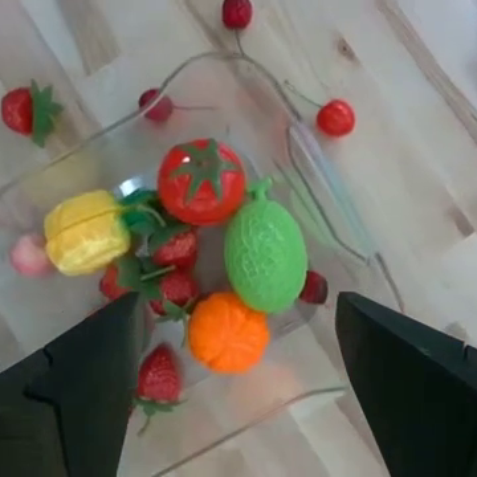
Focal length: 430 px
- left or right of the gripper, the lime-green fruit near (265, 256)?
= right
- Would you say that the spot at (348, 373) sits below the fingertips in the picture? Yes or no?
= Yes
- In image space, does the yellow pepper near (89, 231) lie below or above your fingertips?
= Above
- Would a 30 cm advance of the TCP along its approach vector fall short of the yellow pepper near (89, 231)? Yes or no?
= No
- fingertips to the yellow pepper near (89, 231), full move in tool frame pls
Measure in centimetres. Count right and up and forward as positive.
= [-8.3, -3.3, 15.0]
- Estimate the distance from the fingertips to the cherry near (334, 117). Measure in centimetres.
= 20.9
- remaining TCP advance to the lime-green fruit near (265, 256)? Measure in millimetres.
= 137
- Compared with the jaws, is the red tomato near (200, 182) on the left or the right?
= left
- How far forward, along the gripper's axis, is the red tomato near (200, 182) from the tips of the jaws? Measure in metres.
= 0.148
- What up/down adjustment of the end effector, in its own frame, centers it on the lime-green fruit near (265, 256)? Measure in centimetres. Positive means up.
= -4.4
